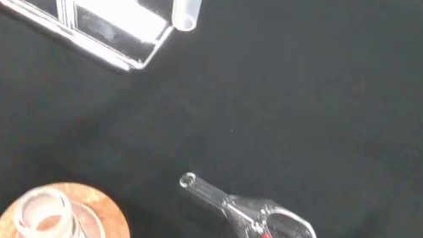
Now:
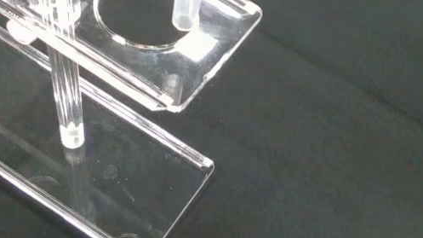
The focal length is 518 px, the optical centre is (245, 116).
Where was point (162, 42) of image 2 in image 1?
out of view
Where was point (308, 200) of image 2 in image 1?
[279, 25]
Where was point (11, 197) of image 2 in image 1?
[14, 17]
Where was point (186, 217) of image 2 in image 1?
[173, 36]
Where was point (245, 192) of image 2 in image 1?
[223, 18]
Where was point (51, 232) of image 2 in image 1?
[54, 44]
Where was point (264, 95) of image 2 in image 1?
out of view
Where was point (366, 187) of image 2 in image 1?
[328, 15]
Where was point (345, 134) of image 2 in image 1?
out of view
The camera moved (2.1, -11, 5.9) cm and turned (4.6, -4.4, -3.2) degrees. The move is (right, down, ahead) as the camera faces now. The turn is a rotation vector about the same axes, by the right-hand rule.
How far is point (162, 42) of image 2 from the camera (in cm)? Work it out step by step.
Same point in image 1: out of view, so can't triangulate
Estimated depth: about 23.3 cm
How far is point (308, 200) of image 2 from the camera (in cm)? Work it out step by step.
Same point in image 1: (279, 25)
Lens distortion: small
Corrected for the turn = (279, 25) rotated by (-4.6, 4.4, 3.2) degrees = (323, 70)
Disparity in y = 70 - 200 = -130 px
Pixels from centre = 70 - 116 = -46 px
Depth = (focal length * move down - pixels from centre * move ahead) / disparity = (518 * (-11) - (-46) * 5.9) / (-130) = (-5698 - (-271.4)) / (-130) = -5426.6 / (-130) = 41.7 cm
